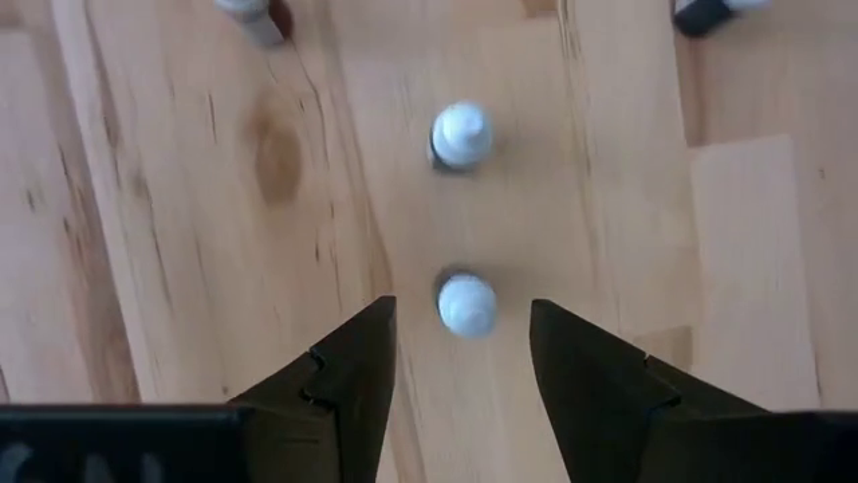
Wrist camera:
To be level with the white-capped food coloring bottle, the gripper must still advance 0.6 in.
